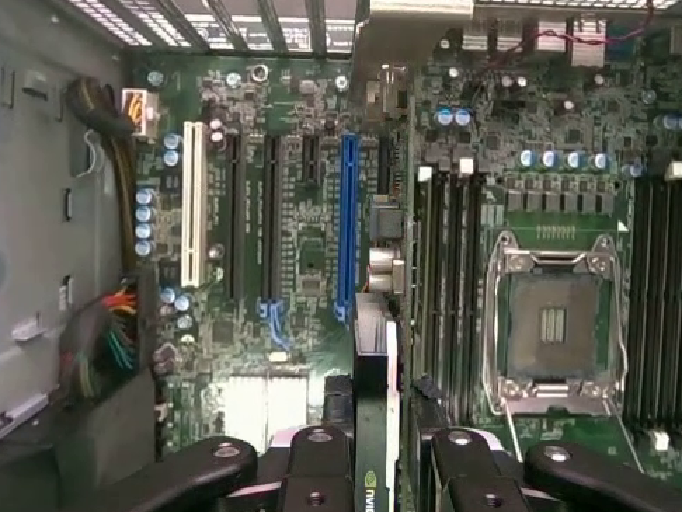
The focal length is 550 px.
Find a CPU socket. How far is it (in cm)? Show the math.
Location: (550, 321)
Opposite edges: (554, 250), (554, 407)
Apparent size = 407 - 250 = 157 px
True size: about 8.6 cm
Depth = focal length * true size / apparent size = 550 * 8.6 / 157 = 30.1 cm
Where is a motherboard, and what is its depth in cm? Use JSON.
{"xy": [301, 244], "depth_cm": 30.2}
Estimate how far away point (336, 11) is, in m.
0.23
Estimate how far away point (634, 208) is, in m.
0.30
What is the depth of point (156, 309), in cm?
29.4
